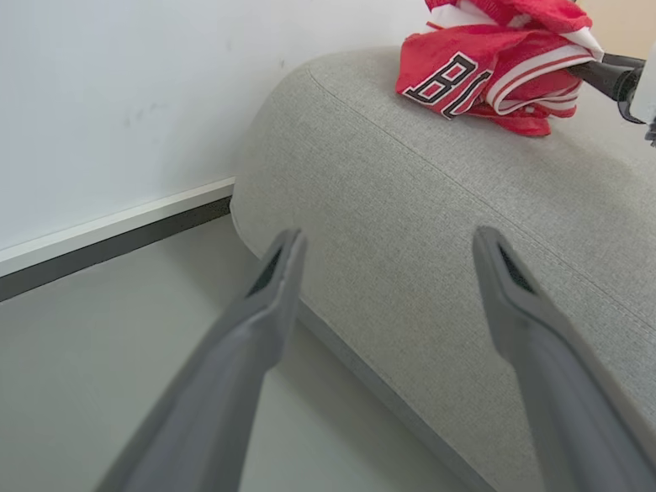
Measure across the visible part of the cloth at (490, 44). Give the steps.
Real span ≈ 14.9 cm
Edge pixels: (431, 16), (579, 88)
Span in the image = √((579 − 431)² + (88 − 16)²) = 165 px
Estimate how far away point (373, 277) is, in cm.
38.3
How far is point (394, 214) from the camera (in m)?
0.359
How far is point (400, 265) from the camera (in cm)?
36.2
